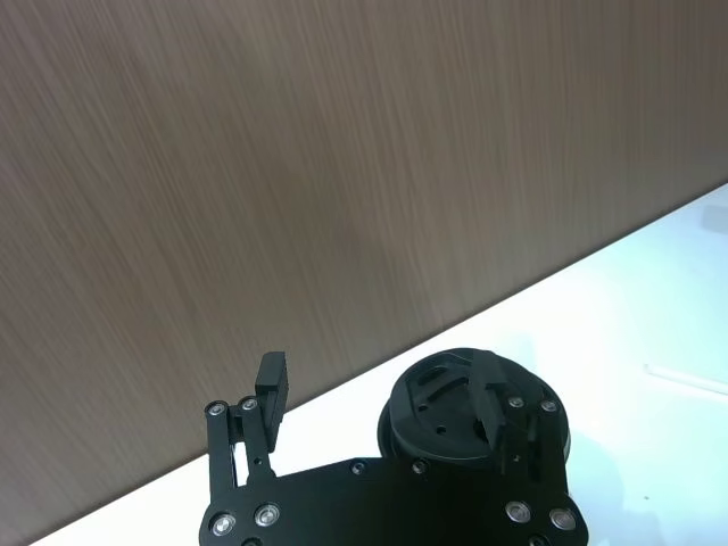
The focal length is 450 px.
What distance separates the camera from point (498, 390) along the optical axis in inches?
6.41

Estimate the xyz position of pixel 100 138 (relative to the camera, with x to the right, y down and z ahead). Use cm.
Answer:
(-16.9, -8.8, 28.6)

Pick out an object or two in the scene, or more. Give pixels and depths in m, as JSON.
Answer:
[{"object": "lid", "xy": [448, 398], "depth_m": 0.218}]

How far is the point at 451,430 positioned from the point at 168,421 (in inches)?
10.16

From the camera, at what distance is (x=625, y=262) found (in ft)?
1.567

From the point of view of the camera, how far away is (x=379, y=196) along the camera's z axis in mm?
380

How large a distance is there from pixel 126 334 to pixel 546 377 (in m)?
0.326

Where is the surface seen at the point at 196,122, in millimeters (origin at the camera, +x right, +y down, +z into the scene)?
(-114, -105, 306)

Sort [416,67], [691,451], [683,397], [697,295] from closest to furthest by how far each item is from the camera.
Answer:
[691,451]
[683,397]
[416,67]
[697,295]

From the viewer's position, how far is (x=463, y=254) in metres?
0.437

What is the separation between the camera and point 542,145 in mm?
438

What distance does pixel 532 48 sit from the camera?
400mm

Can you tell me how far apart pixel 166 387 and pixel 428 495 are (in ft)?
0.953

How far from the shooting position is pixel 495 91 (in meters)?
0.397

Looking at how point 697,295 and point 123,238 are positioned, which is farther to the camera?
point 697,295

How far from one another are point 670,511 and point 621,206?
1.202ft

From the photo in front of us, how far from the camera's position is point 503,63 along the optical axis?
0.392m

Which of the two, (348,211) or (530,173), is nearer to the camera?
(348,211)
